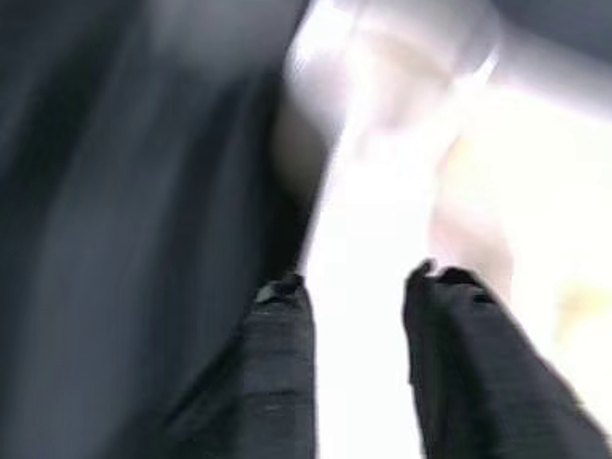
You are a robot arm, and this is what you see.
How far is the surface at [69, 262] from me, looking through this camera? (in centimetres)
Somewhere near 17.3 centimetres.
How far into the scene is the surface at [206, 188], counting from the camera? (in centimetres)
Its depth is about 19.8 centimetres.
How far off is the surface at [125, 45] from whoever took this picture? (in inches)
It's roughly 8.7 inches from the lens.
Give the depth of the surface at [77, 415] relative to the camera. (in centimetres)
I'd estimate 15.4 centimetres.
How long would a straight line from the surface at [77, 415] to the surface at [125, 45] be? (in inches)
The distance is about 5.0 inches.
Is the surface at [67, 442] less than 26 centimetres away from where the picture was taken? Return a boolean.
True
